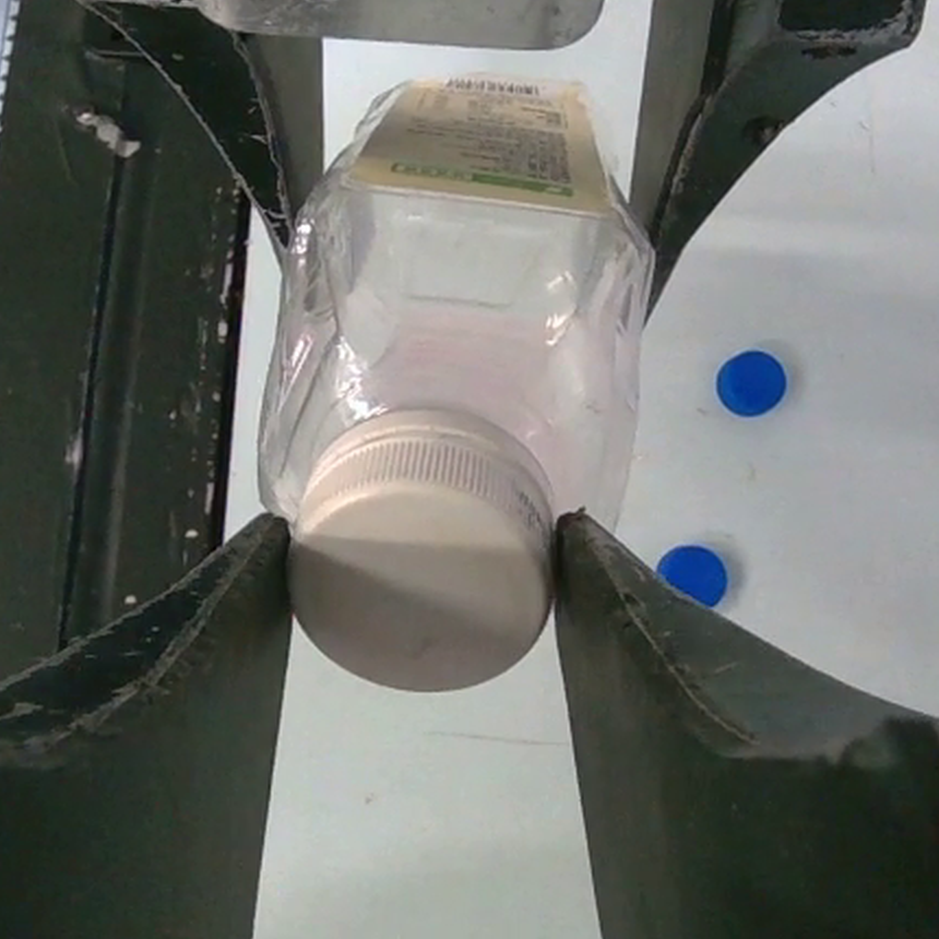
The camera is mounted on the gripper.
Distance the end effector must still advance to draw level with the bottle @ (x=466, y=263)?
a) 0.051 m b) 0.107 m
a
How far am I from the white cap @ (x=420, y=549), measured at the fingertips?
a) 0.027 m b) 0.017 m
b
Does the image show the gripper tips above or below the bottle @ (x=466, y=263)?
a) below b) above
a
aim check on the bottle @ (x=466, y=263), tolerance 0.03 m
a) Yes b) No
a
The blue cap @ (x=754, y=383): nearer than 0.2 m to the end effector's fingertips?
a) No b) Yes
a
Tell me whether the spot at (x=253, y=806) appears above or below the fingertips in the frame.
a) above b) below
b
